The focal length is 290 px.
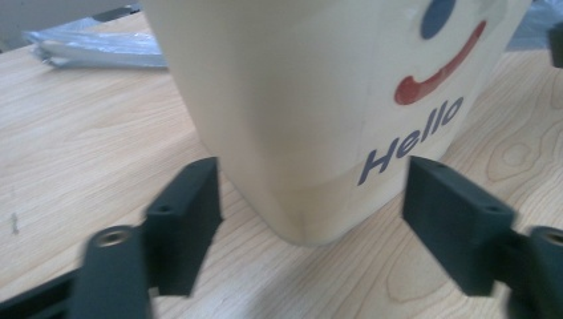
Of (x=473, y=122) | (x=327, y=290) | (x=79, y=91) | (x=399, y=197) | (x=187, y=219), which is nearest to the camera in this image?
(x=187, y=219)

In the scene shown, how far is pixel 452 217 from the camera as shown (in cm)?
7.7

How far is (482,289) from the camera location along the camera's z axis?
0.236ft

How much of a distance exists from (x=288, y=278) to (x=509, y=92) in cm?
22.7

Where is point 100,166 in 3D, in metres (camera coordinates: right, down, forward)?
(-0.130, 0.005, 0.204)

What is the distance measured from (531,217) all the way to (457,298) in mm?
68

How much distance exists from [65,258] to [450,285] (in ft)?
0.655

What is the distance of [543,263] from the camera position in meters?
0.055

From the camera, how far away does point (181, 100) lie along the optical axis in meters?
0.253

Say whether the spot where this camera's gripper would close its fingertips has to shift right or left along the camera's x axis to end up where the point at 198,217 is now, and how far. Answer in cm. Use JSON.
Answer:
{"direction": "left", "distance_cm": 3.2}

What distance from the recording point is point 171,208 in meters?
0.070

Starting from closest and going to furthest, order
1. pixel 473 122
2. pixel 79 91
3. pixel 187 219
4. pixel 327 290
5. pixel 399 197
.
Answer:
pixel 187 219 → pixel 327 290 → pixel 399 197 → pixel 473 122 → pixel 79 91

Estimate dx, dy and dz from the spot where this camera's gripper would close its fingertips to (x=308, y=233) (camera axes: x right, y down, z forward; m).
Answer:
(0.003, 0.029, 0.027)

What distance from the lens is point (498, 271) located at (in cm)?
6.9

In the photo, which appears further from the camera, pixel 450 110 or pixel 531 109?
pixel 531 109

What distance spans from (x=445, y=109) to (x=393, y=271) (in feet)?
0.268

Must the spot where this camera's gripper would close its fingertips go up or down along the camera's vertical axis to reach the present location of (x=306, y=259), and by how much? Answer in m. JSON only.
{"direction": "down", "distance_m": 0.044}

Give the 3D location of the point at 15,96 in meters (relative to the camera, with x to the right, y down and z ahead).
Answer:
(-0.259, -0.061, 0.278)

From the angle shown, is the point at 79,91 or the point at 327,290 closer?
the point at 327,290

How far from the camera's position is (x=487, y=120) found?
208 millimetres

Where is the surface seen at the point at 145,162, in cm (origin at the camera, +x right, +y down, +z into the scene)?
(-9.7, 0.3, 20.3)

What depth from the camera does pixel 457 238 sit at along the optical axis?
7.5cm

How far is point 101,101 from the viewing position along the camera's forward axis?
261 millimetres

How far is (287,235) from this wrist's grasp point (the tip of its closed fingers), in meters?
0.048

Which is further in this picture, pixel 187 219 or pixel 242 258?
pixel 242 258

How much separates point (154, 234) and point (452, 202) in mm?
76

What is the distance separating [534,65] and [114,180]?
0.351m
